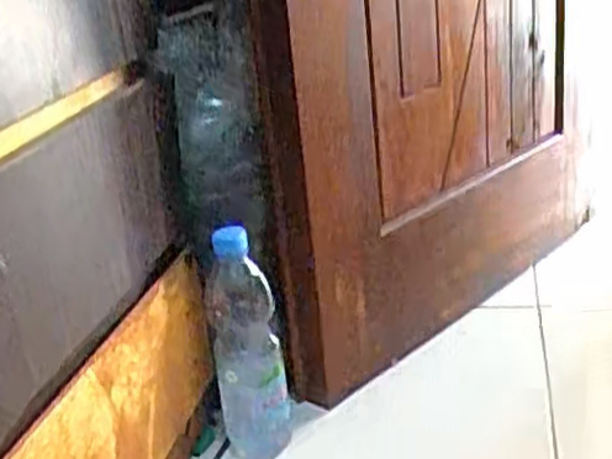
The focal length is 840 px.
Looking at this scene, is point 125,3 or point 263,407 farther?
point 263,407

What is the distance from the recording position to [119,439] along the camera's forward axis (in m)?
0.668

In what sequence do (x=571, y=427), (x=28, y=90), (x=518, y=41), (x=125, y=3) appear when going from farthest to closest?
(x=571, y=427) > (x=518, y=41) > (x=125, y=3) > (x=28, y=90)

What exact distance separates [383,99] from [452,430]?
0.576 metres

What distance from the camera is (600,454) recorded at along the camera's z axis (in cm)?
119.6

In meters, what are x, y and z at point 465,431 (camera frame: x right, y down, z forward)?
(0.235, 0.297, 1.240)

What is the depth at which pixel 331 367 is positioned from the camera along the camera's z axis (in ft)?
3.167

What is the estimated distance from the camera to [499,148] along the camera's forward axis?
3.546ft

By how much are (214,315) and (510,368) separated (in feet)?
1.668

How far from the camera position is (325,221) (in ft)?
3.508

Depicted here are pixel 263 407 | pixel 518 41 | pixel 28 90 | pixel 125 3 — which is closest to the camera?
pixel 28 90

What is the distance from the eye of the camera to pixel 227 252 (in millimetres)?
767

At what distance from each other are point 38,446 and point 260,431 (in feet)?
1.015

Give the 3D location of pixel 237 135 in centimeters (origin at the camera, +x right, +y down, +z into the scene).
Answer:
(-6.6, -9.1, 80.8)

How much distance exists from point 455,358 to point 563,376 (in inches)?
5.75

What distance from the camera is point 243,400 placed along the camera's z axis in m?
0.818

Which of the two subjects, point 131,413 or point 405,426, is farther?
point 405,426

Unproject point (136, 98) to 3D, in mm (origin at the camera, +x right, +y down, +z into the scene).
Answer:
(-142, -110, 699)

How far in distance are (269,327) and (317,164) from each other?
28.7cm

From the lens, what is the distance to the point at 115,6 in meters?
0.664

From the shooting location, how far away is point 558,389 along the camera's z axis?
1151 mm

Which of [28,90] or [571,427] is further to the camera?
[571,427]

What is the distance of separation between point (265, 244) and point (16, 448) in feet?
1.193
